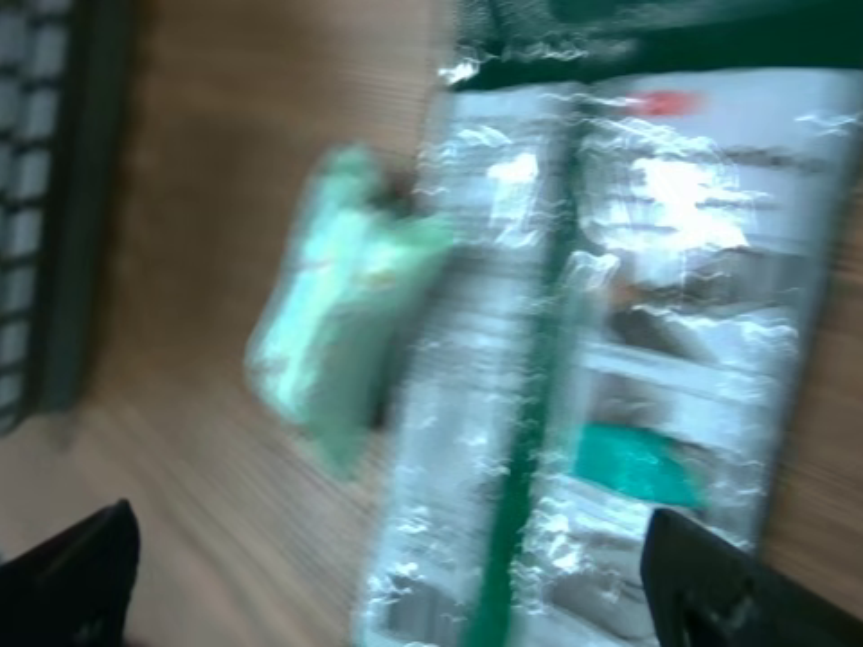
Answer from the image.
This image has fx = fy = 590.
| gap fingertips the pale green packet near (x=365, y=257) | 129 mm. |
